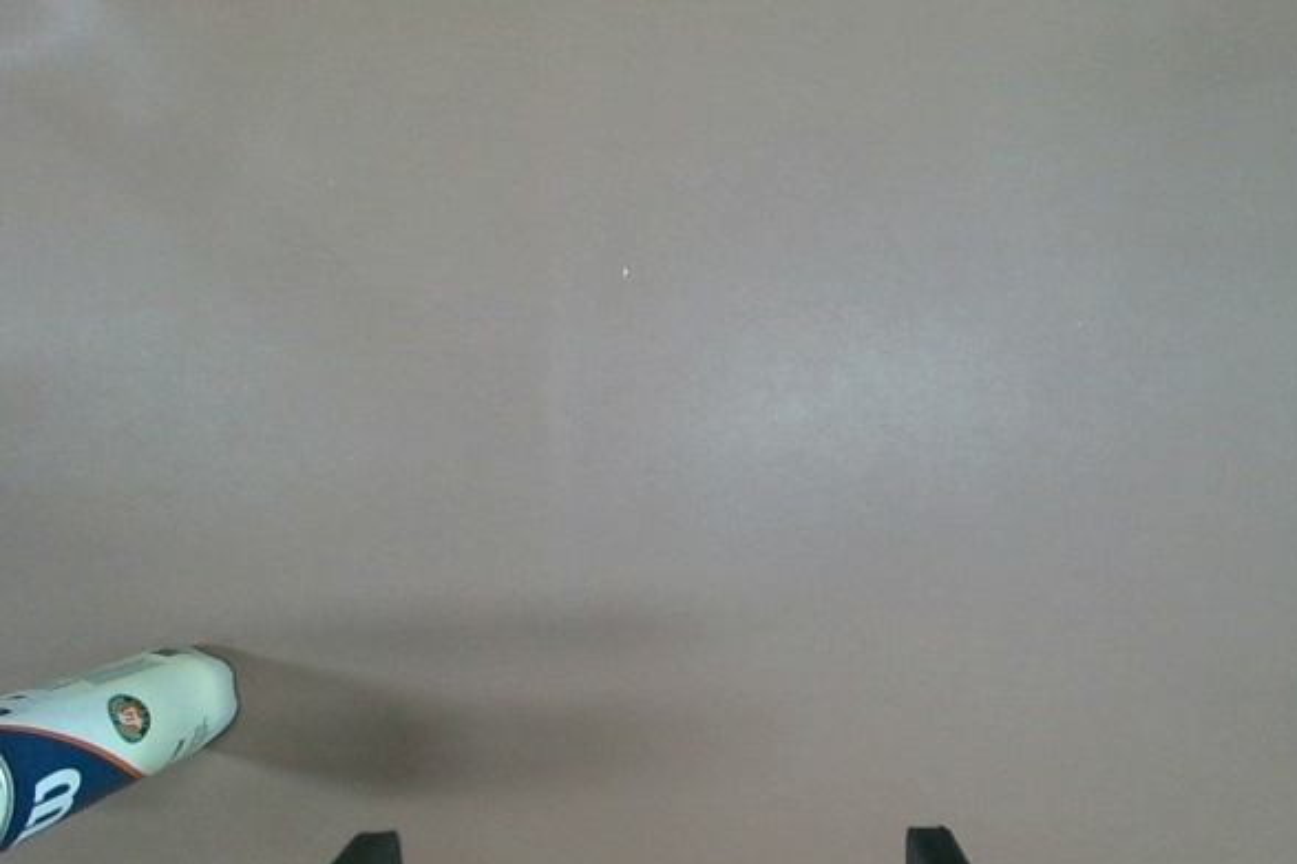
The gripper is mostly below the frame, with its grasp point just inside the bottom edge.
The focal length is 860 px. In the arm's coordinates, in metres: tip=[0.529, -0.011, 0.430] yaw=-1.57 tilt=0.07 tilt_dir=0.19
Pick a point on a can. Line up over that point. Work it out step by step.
Can: pixel (85, 734)
Spot straight below the gripper: (699, 593)
Error right in the image ≈ -0.305 m
Error up in the image ≈ -0.048 m
Image right, in the arm's axes = (cos(yaw), sin(yaw)) = (cos(-1.57), sin(-1.57)) = (0.001, -1.000)
Image up, in the arm's axes = (-sin(yaw), cos(yaw)) = (1.000, 0.001)
Move = error right × image right + error up × image up = -0.305 × (0.001, -1.000) + (-0.048) × (1.000, 0.001) = (-0.048, 0.305) m
Goal = tip + move = (0.529, -0.011) + (-0.048, 0.305) = (0.481, 0.294) m
Distance to move = √((-0.048)² + 0.305²) = 0.309 m
Lined up before the move (within 0.02 m)? 0.309 ≥ 0.02, so no
